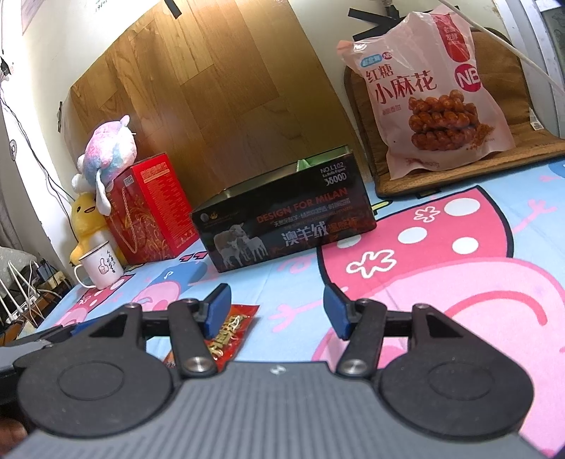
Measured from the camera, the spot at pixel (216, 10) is 36.5 cm away.
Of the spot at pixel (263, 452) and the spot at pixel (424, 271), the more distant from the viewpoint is the spot at pixel (424, 271).
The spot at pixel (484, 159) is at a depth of 26.3 cm.
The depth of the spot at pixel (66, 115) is 55.4 cm.
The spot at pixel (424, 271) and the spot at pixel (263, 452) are 17.5 cm apart.
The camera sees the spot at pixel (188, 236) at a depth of 51.0 cm.
